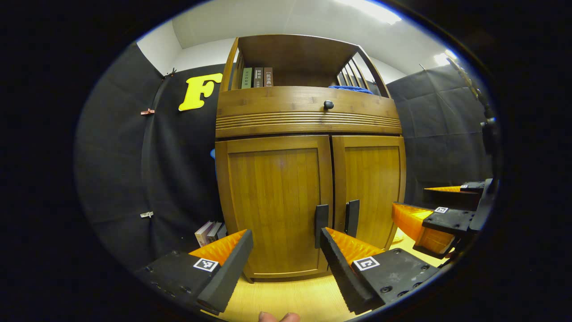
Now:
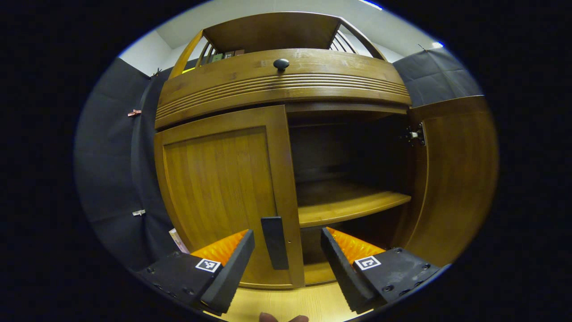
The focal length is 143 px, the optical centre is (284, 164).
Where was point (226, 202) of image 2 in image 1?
[286, 199]
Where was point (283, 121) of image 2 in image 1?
[328, 146]
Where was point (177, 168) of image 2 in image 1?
[242, 174]
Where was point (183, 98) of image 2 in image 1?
[248, 116]
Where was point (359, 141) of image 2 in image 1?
hidden
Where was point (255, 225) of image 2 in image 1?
[304, 214]
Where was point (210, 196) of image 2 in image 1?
[272, 195]
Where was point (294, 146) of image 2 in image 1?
hidden
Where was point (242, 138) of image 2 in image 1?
[302, 155]
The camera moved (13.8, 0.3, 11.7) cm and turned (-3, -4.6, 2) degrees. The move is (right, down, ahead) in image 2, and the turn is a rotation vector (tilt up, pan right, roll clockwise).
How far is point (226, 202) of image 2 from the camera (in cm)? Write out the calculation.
In image 1: (286, 199)
Lens distortion: too large to triangulate
Estimated depth ≈ 23.1 cm
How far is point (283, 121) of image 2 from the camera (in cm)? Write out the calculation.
In image 1: (328, 146)
Lens distortion: too large to triangulate
Estimated depth ≈ 21.7 cm
